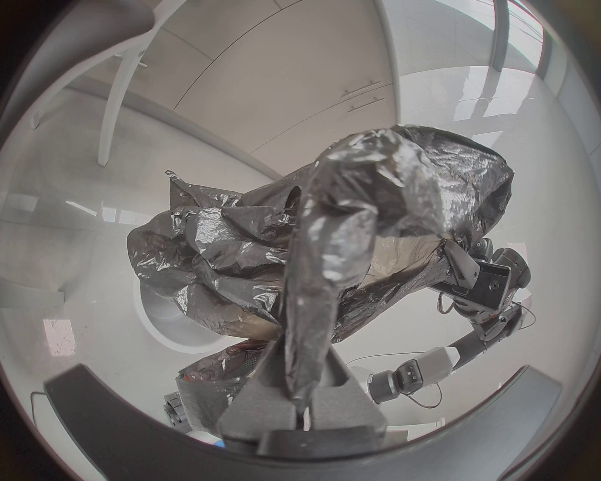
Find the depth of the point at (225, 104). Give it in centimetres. about 40.6 centimetres
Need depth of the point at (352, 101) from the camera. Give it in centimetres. about 47.1 centimetres
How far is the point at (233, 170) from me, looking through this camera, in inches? about 28.7 inches
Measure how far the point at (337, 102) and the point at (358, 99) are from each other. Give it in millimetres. about 81 millimetres
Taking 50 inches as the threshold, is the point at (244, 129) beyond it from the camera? no
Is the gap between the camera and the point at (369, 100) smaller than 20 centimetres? no
